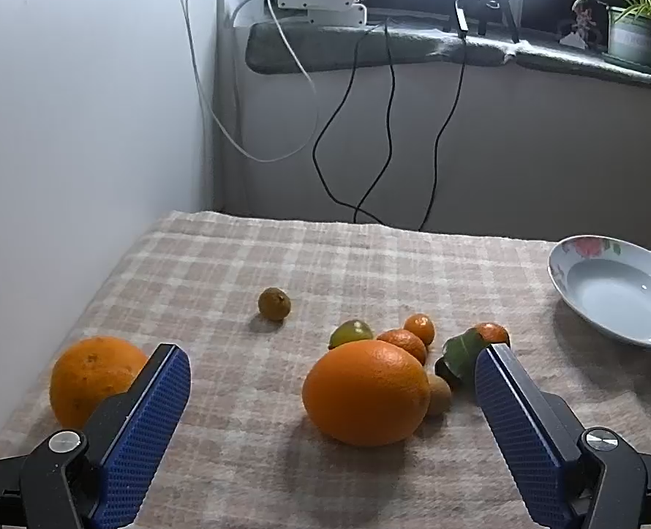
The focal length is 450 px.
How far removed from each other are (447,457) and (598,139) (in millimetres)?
678

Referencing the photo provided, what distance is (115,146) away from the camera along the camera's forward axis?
410mm

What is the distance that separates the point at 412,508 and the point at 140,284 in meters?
0.300

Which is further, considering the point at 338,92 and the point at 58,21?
the point at 338,92

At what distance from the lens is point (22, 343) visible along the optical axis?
0.287 m

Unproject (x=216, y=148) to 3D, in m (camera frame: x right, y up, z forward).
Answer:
(-0.186, 0.196, 0.733)

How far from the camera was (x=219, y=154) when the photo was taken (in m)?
0.746

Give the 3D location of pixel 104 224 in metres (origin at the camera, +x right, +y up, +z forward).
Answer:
(-0.220, 0.037, 0.410)

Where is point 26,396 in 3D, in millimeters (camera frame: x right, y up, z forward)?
(-223, -103, 273)

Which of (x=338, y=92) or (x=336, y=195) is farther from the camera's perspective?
(x=336, y=195)

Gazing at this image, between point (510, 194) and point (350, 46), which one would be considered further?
point (510, 194)

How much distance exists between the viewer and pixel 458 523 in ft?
0.707

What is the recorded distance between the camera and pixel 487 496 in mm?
229

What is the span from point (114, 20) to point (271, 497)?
42.5cm

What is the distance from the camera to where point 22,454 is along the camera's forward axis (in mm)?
230

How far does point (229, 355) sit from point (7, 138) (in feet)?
0.750

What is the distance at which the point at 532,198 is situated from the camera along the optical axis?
75.1cm

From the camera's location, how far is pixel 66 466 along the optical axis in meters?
0.067

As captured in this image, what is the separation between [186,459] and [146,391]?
18.6 cm

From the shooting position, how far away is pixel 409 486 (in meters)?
0.238

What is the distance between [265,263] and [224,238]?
65 mm

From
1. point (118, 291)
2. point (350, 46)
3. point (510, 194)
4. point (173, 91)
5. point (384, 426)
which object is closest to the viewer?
point (384, 426)

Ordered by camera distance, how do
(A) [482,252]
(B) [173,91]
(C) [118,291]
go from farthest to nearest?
(B) [173,91] > (A) [482,252] > (C) [118,291]
